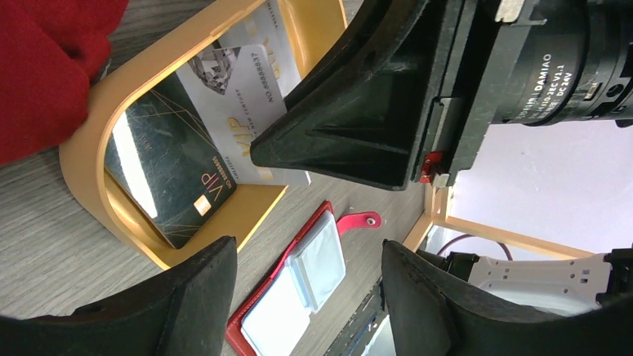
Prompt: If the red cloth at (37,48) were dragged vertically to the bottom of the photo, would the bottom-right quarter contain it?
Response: no

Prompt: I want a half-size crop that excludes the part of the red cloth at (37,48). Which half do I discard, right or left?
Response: left

